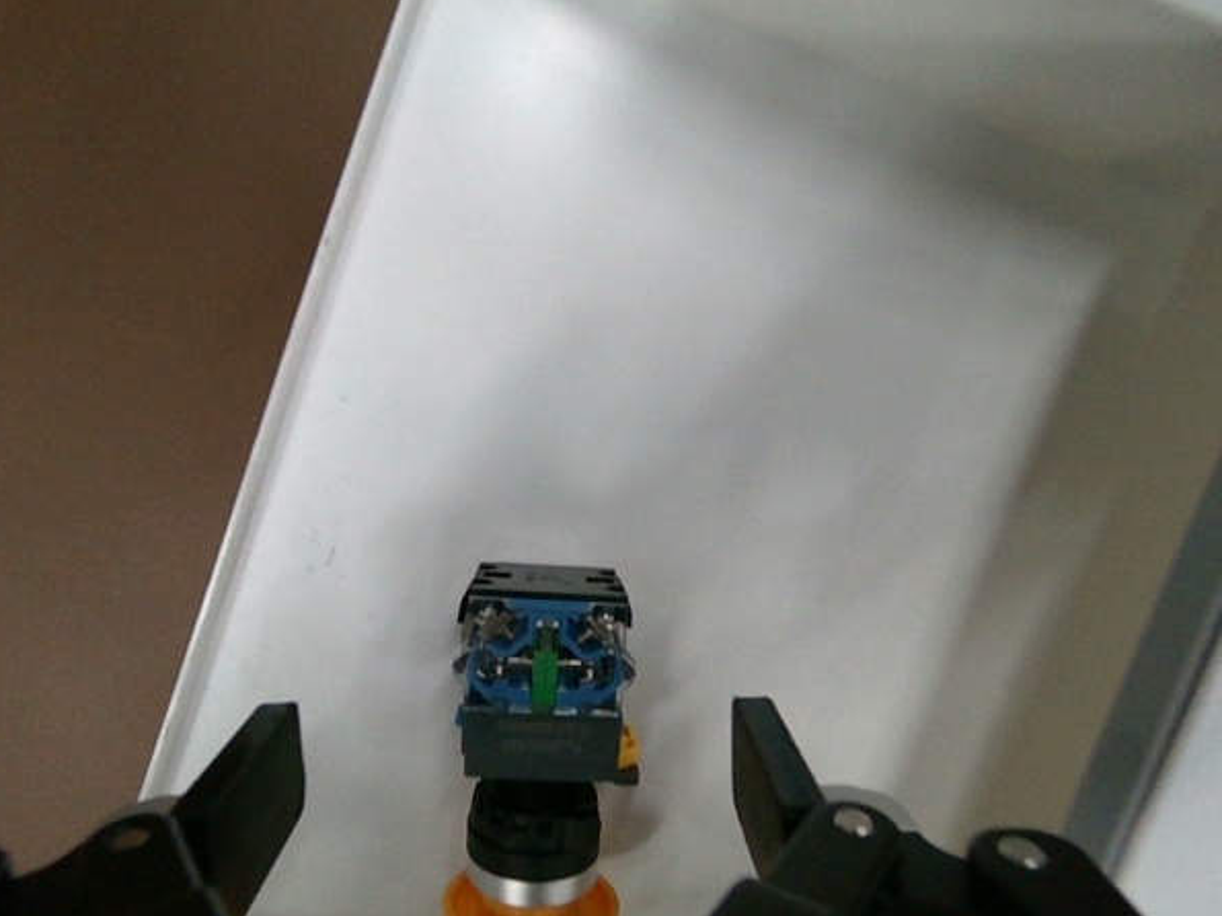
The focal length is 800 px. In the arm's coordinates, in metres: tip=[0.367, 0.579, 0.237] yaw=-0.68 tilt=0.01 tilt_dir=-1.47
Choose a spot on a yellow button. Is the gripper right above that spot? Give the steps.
Yellow button: pixel (543, 699)
Spot straight below the gripper: (527, 620)
Error right in the picture ~ 0.004 m
Error up in the picture ~ -0.019 m
Picture right, in the arm's axes = (cos(yaw), sin(yaw)) = (cos(-0.68), sin(-0.68)) = (0.778, -0.629)
Picture up, in the arm's axes = (-sin(yaw), cos(yaw)) = (0.629, 0.778)
Move = error right * picture right + error up * picture up = 0.004 * (0.778, -0.629) + (-0.019) * (0.629, 0.778) = (-0.009, -0.017) m
Goal = tip + move = (0.367, 0.579) + (-0.009, -0.017) = (0.358, 0.562) m
Distance to move = sqrt((-0.009)**2 + (-0.017)**2) = 0.019 m
Lined up (within 0.02 m)? 0.019 < 0.02, so yes
